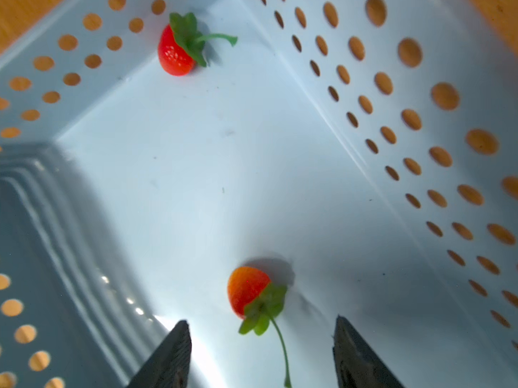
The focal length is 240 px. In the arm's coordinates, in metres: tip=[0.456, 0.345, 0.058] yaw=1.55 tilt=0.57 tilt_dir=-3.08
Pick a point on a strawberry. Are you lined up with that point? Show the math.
Strawberry: at (181, 42)
Going straight down, the gripper lands at: (257, 305)
Gap right in the picture ≈ -0.042 m
Gap up in the picture ≈ 0.134 m
Picture right, in the arm's axes = (cos(yaw), sin(yaw)) = (cos(1.55), sin(1.55)) = (0.021, 1.000)
Picture up, in the arm's axes = (-sin(yaw), cos(yaw)) = (-1.000, 0.021)
Move = gap right × picture right + gap up × picture up = -0.042 × (0.021, 1.000) + 0.134 × (-1.000, 0.021) = (-0.135, -0.039) m
Goal = tip + move = (0.456, 0.345) + (-0.135, -0.039) = (0.321, 0.306) m
Length of the move = √((-0.135)² + (-0.039)²) = 0.141 m
Lined up (within 0.02 m)? 0.141 ≥ 0.02, so no
